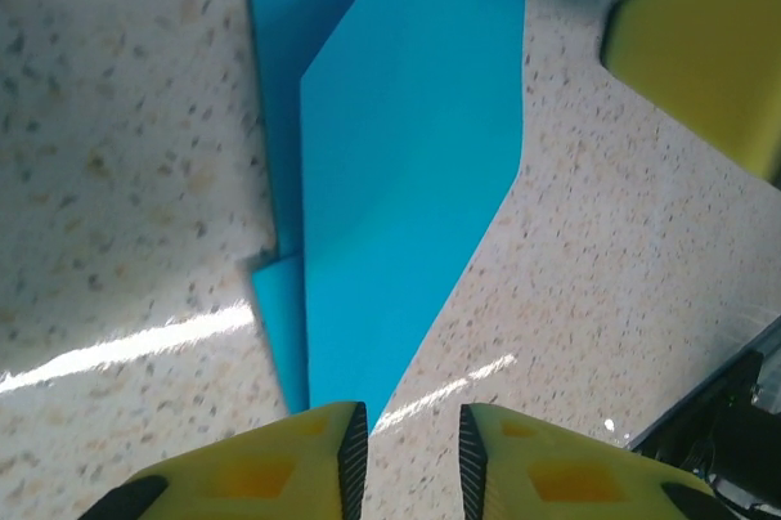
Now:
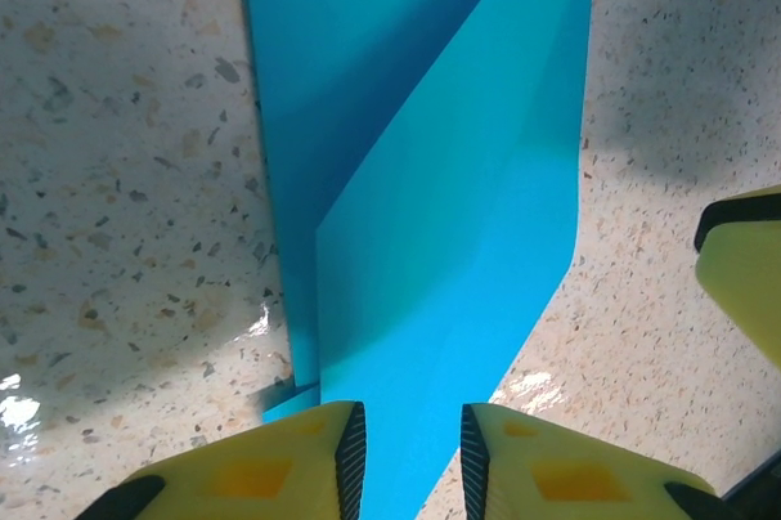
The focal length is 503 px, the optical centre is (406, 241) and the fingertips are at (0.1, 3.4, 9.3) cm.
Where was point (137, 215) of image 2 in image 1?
[139, 70]
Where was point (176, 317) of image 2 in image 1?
[174, 175]
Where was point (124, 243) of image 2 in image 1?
[128, 96]
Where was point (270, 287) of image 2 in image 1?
[257, 156]
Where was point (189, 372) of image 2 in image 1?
[184, 231]
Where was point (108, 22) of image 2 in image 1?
out of view
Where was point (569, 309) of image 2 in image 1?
[518, 215]
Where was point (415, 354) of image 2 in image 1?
[385, 238]
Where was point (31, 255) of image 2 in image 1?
[44, 95]
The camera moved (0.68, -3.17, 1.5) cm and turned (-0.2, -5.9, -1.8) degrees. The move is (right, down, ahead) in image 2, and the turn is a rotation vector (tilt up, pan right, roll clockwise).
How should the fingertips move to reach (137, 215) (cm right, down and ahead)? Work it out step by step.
Same point in image 1: (139, 70)
Lens distortion: small
Without the rotation = (139, 70) rotated by (0.2, 5.9, 1.8) degrees = (207, 69)
Shift in y = 69 − 215 = -146 px
Pixels from centre = 69 − 241 = -172 px
Depth = (focal length × move down − pixels from centre × move ahead) ÷ shift = (503 × (-3.17) − (-172) × 1.5) ÷ (-146) = (-1594.51 − (-258)) ÷ (-146) = -1336.51 ÷ (-146) = 9.2 cm
Right of the camera = (x − centre x) × depth ÷ focal length = (137 − 406) × 9.2 ÷ 503 = -4.9 cm
Down from the camera = (y − centre y) × depth ÷ focal length = (215 − 241) × 9.2 ÷ 503 = -0.5 cm
From the fingertips = (right, down, depth) − fingertips = (-4.9, -0.5, 9.2) − (0.1, 3.4, 9.3) = (-5.0, -3.9, -0.1) cm
Is that point where the fingertips would close? no
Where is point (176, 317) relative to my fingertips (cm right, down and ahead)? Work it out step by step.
Same point in image 1: (174, 175)
Lens distortion: small
Without the rotation = (174, 175) rotated by (0.2, 5.9, 1.8) degrees = (236, 170)
Shift in y = 170 − 317 = -147 px
Pixels from centre = 170 − 241 = -71 px
Depth = (focal length × move down − pixels from centre × move ahead) ÷ shift = (503 × (-3.17) − (-71) × 1.5) ÷ (-147) = (-1594.51 − (-106.5)) ÷ (-147) = -1488.01 ÷ (-147) = 10.1 cm
Right of the camera = (x − centre x) × depth ÷ focal length = (176 − 406) × 10.1 ÷ 503 = -4.6 cm
Down from the camera = (y − centre y) × depth ÷ focal length = (317 − 241) × 10.1 ÷ 503 = 1.5 cm
From the fingertips = (right, down, depth) − fingertips = (-4.6, 1.5, 10.1) − (0.1, 3.4, 9.3) = (-4.7, -1.9, 0.8) cm
Is that point where the fingertips would close? maybe
